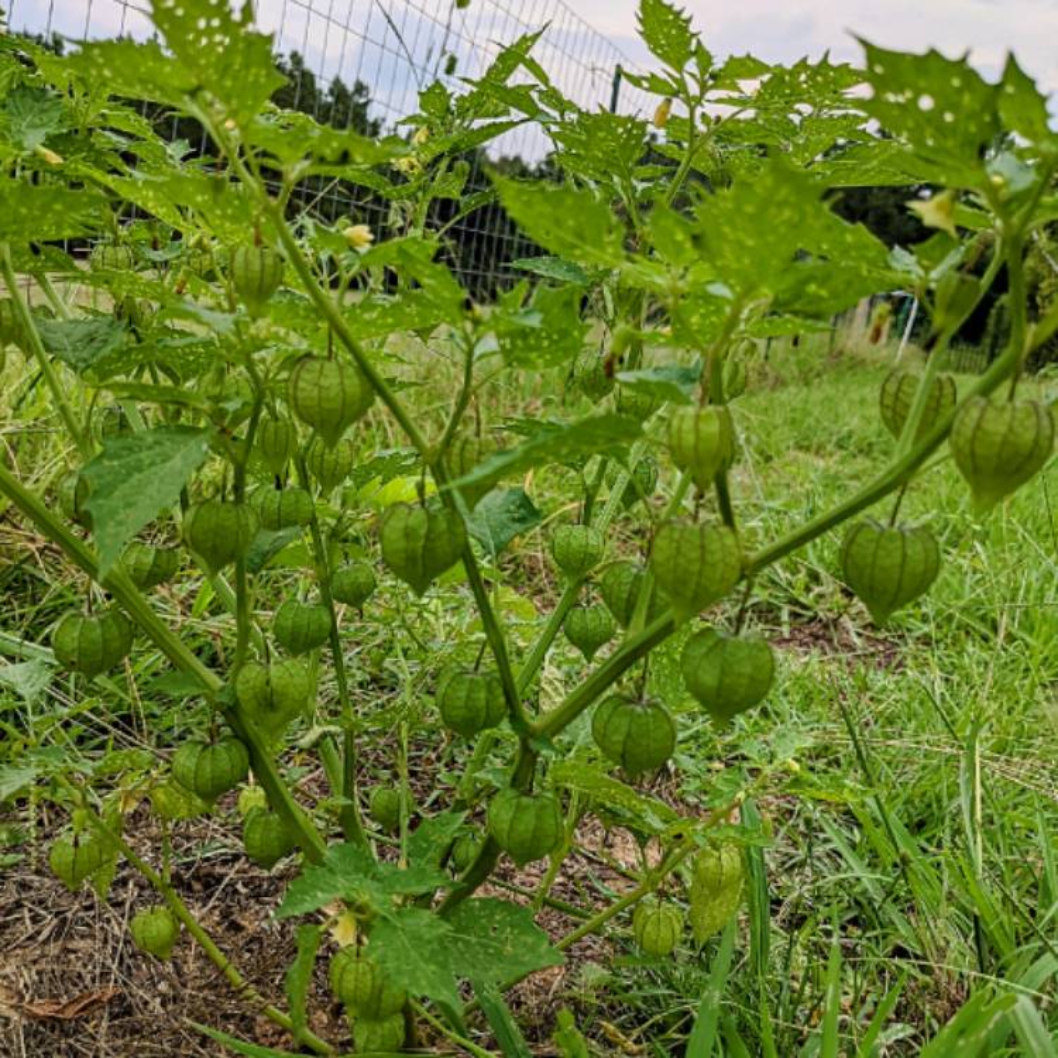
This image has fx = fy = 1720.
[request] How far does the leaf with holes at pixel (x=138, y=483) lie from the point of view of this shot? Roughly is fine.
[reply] 51cm
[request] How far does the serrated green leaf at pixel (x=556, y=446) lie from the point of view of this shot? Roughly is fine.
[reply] 48cm
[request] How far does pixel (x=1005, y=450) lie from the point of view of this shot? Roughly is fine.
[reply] 48cm
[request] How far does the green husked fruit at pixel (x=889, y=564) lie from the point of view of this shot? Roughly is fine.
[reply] 53cm
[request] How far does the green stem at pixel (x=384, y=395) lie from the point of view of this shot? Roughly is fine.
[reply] 53cm
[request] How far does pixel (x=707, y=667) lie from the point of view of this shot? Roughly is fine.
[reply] 53cm
